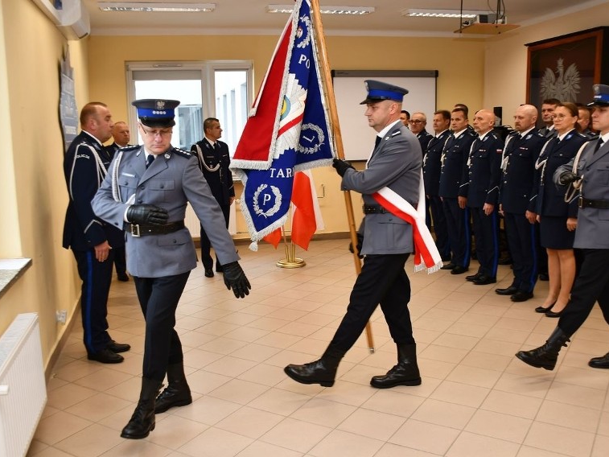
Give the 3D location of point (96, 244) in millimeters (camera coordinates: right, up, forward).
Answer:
(-1249, -99, 3719)

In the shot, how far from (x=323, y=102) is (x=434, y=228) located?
395 cm

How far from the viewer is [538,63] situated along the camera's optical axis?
7.44 m

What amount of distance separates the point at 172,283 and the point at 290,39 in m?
1.59

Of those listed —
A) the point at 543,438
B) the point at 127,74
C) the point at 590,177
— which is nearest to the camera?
the point at 543,438

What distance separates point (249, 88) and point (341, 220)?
2241 millimetres

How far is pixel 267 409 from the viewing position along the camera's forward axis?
3.24 metres

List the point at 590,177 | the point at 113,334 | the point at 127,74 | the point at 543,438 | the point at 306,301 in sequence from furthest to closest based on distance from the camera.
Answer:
1. the point at 127,74
2. the point at 306,301
3. the point at 113,334
4. the point at 590,177
5. the point at 543,438

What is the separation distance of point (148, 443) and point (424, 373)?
65.2 inches

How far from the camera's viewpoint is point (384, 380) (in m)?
3.46

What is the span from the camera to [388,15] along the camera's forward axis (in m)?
7.46

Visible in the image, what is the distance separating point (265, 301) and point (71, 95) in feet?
8.19

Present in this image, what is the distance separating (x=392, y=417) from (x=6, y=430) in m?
1.77

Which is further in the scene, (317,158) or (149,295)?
(317,158)

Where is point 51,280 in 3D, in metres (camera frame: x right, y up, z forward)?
(-1.63, -0.33, 3.98)

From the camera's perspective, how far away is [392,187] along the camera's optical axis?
327 cm

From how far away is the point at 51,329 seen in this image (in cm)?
391

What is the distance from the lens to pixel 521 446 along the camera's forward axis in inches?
109

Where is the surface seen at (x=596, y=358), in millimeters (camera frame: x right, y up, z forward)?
(1828, -813, 3801)

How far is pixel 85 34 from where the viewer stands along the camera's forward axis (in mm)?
5697

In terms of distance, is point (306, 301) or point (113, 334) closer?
point (113, 334)

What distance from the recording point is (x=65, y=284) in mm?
4634

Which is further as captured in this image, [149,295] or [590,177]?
[590,177]
